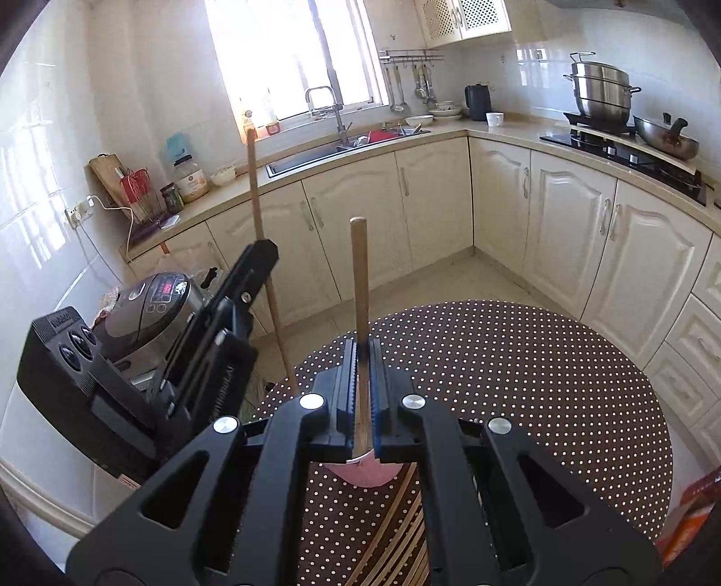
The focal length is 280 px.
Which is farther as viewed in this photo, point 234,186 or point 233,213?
point 234,186

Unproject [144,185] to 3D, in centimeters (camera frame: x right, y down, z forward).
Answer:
(-107.0, -46.1, 100.6)

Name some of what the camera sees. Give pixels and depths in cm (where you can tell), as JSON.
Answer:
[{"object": "thicker wooden utensil handle", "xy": [359, 280], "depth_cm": 13.1}, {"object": "bamboo mat", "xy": [397, 523]}, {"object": "rice cooker", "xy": [152, 302], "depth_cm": 50.7}, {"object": "pink cup", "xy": [366, 473], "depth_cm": 19.2}, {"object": "brown polka-dot cloth", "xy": [517, 383], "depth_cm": 29.1}, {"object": "orange box", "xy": [689, 518]}]

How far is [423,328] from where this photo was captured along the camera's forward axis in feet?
1.328

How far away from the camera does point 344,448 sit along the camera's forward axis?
66 millimetres

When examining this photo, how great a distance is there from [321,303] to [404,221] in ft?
1.943

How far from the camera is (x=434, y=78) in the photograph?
157.6cm

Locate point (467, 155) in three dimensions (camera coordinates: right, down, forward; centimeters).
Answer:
(56.6, -65.3, 129.7)

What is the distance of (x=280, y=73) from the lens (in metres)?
1.349

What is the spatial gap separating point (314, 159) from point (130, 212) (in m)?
0.866

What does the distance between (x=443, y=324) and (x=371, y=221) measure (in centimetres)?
95.2

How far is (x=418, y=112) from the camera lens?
1.685 m

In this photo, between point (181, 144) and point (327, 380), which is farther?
point (181, 144)

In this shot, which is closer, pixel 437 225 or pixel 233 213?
pixel 233 213

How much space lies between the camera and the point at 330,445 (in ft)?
0.216

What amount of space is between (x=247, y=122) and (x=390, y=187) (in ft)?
3.202

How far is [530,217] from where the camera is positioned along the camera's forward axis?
1.090 m

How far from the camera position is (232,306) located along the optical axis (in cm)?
13.7
